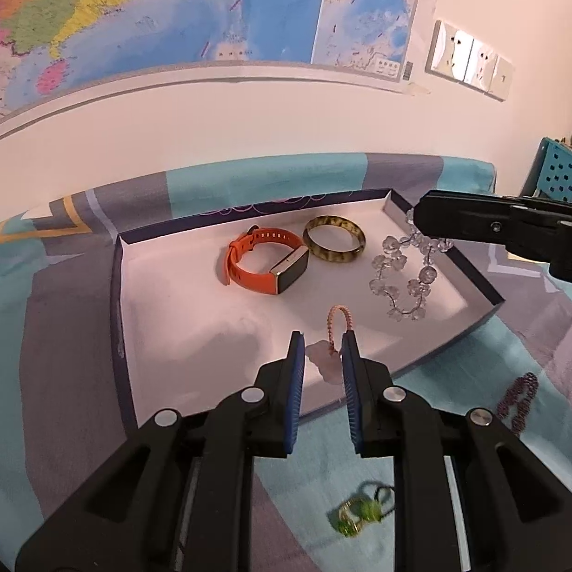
From the camera, how far is the blue perforated basket?
Answer: Somewhere near 591 millimeters.
How wide is the orange watch where the fingers would close on it?
Answer: Something like 66 millimeters.
Camera distance of the orange watch?
Answer: Estimated at 212 millimeters.
